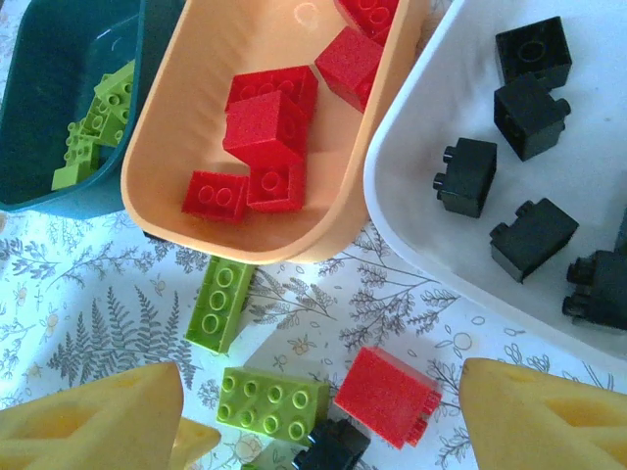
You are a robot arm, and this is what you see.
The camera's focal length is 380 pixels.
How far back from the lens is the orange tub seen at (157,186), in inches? 10
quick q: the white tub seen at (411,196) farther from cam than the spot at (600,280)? Yes.
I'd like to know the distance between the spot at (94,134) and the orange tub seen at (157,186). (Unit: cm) 14
